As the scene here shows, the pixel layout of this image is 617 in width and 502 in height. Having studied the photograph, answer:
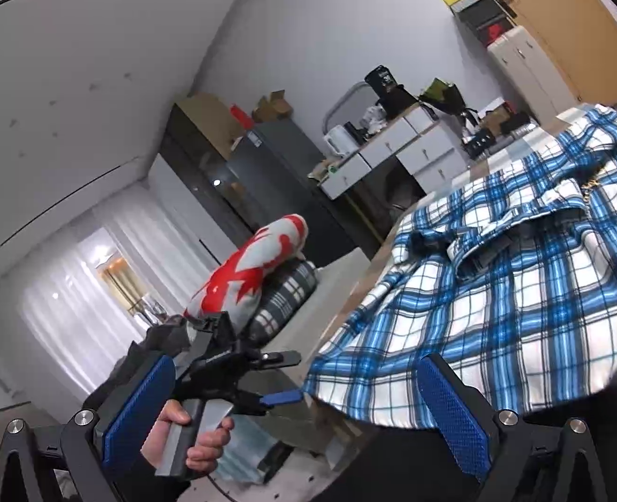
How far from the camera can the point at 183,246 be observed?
107.69 inches

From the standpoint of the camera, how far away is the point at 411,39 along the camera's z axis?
1.38 m

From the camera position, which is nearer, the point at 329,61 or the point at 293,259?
the point at 293,259

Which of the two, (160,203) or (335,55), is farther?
(160,203)

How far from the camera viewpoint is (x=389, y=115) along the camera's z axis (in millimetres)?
1501

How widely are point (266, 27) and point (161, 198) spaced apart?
195.9cm

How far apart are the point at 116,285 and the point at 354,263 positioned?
252.0cm

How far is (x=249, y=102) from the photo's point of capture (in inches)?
85.41

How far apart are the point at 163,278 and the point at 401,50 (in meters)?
2.73

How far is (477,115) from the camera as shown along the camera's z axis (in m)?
1.32

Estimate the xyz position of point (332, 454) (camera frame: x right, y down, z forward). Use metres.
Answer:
(0.047, 0.350, 0.409)

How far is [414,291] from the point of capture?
1.162 ft

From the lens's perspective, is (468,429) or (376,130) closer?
(468,429)

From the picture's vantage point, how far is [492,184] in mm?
406

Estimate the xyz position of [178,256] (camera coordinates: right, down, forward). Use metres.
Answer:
(-1.289, 0.047, 2.672)

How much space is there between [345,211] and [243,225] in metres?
0.92

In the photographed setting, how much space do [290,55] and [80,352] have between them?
3027mm

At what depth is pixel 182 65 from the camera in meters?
1.84

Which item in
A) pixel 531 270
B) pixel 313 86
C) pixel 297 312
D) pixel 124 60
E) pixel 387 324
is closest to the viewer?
pixel 531 270

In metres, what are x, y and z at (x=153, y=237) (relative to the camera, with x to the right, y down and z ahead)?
(-1.530, -0.149, 2.585)

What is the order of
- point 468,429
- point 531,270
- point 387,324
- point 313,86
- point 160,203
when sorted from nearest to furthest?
1. point 468,429
2. point 531,270
3. point 387,324
4. point 313,86
5. point 160,203

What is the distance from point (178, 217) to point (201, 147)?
900 mm

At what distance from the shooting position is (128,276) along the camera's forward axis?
2.36 m
